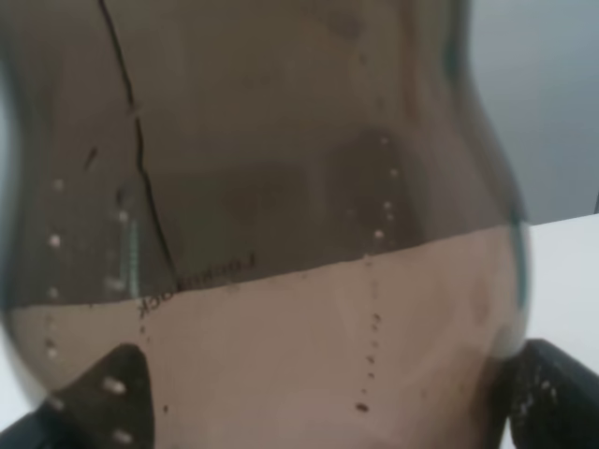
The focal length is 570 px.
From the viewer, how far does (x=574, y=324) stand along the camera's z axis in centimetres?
26.5

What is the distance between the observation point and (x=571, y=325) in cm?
26.4

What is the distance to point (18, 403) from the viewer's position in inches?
10.25

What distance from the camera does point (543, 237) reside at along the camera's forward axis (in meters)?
0.33

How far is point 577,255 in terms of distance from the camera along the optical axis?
12.14 inches
